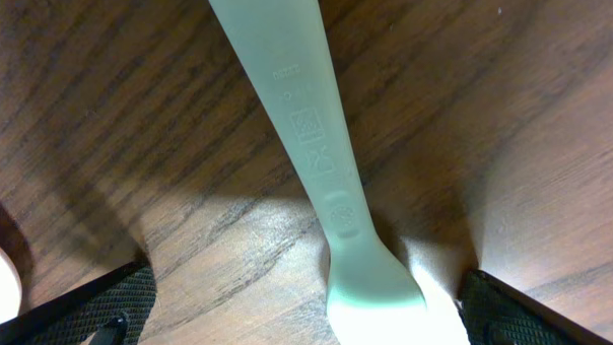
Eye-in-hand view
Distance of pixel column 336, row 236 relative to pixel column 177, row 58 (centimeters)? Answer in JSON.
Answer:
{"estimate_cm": 6}
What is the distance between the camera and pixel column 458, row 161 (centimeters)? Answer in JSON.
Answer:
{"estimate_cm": 8}
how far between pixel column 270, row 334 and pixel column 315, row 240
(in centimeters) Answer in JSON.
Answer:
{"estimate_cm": 4}
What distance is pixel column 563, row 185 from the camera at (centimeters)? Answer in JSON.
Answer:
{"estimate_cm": 8}
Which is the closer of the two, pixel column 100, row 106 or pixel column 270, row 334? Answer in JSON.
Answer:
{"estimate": "pixel column 100, row 106"}
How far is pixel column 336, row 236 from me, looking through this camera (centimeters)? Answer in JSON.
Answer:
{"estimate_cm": 8}
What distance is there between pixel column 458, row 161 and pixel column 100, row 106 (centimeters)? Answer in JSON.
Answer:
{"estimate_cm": 8}
